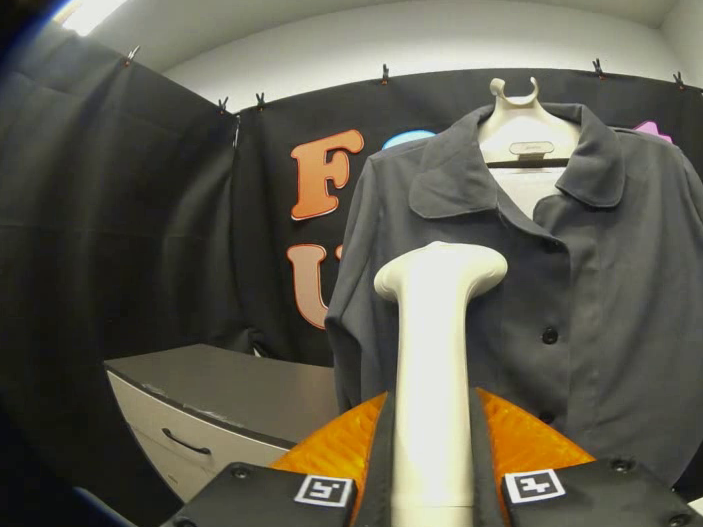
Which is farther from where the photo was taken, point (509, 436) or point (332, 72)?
point (332, 72)

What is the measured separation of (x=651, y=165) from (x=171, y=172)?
1.19 metres

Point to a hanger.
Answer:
[522, 130]

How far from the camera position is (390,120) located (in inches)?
40.01

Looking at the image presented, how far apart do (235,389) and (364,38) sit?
64.99 inches

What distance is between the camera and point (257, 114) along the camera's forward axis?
47.56 inches

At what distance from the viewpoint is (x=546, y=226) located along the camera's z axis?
0.847 feet

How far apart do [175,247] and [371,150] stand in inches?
29.24

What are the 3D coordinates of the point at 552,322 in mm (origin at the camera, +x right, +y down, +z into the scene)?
(175, 63, 247)

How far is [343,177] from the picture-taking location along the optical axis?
3.495ft

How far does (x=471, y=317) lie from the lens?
0.925 ft

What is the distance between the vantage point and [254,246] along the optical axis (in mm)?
1200

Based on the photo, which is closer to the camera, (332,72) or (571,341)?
(571,341)

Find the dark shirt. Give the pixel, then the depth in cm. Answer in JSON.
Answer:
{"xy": [544, 295], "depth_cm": 25.3}

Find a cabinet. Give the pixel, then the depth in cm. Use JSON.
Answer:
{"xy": [214, 405], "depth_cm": 41.2}

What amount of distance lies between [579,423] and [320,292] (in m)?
0.95

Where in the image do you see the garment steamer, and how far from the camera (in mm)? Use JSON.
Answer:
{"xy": [436, 385], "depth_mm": 112}

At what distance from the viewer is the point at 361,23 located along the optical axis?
125.4cm

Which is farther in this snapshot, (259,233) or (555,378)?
(259,233)

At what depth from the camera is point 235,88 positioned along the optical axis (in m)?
1.46

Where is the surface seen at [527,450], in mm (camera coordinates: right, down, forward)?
(47, 65, 71)
